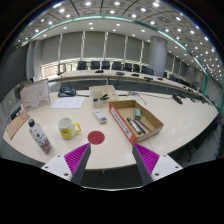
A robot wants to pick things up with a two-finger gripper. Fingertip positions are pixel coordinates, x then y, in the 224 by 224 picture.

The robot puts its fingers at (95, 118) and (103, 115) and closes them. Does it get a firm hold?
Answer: Yes

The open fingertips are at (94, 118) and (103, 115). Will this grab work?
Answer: Yes

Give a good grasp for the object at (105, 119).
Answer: [[95, 119], [108, 120]]

